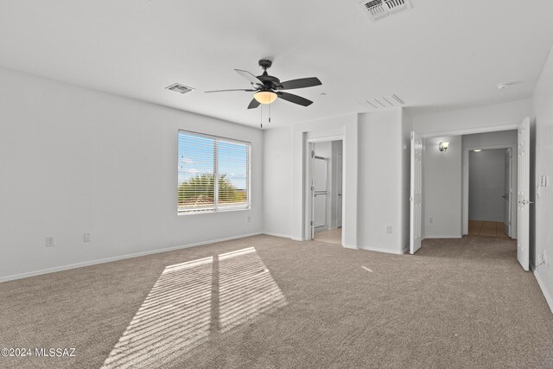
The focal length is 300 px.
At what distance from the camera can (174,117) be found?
206 inches

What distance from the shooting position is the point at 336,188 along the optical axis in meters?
8.16

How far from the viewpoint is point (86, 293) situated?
3.10 m

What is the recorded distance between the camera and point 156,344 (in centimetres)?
210

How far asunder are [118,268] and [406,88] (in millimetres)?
4625

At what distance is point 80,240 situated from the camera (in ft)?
13.5

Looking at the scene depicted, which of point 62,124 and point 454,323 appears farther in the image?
point 62,124

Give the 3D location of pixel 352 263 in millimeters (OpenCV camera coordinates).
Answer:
(1123, 1154, 4371)

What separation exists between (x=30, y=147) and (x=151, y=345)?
3132 millimetres

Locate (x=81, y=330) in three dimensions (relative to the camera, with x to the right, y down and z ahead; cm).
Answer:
(-150, 112, 229)

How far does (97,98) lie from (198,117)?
1.74m

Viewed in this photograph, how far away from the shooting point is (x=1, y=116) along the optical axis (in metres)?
3.48

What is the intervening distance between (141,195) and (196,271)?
172cm

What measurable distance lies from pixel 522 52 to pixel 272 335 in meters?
3.60

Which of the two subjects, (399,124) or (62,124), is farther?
(399,124)

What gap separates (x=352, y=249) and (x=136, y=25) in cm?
457

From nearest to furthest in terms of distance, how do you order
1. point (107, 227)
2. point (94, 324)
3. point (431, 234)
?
point (94, 324) < point (107, 227) < point (431, 234)

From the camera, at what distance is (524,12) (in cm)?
232

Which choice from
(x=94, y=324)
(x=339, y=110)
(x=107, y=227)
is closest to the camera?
(x=94, y=324)

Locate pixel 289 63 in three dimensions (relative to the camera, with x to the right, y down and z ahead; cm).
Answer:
(14, -133, 326)

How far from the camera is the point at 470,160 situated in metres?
9.36

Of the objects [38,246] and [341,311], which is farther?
[38,246]

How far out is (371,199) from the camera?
17.7 feet
